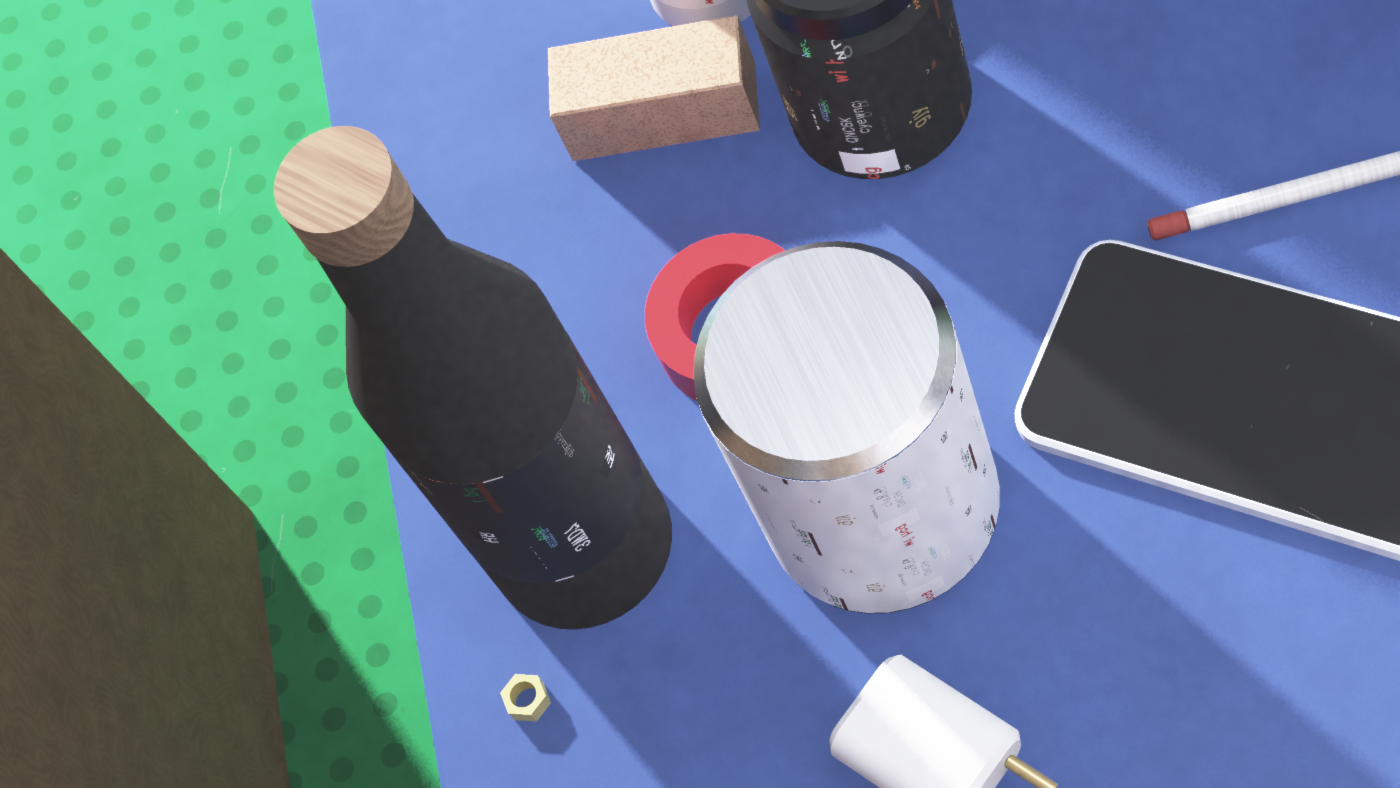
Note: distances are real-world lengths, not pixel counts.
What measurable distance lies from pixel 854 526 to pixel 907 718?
0.068 m

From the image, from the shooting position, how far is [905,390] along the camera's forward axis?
0.701 meters

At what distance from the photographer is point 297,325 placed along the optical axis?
1.612 metres

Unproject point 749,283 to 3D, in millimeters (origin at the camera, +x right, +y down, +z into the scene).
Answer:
(14, -31, 726)

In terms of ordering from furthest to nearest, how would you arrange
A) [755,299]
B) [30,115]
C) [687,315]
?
[30,115] > [687,315] > [755,299]

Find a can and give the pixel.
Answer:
(850,424)

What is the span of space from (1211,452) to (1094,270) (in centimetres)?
7.4

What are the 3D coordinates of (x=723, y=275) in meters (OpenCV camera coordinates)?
(0.008, -0.039, 0.844)

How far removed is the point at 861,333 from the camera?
0.711 metres

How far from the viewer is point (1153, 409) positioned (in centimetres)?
79.3

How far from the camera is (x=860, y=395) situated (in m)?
0.703

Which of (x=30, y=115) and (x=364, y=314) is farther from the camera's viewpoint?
(x=30, y=115)

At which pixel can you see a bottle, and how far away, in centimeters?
(478,392), 68.1 centimeters

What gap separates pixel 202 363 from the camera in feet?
5.301

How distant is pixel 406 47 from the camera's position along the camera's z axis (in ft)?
3.044

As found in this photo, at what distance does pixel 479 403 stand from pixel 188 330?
0.983 meters

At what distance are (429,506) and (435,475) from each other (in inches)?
5.31

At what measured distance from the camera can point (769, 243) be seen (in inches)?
32.93

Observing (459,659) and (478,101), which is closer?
(459,659)
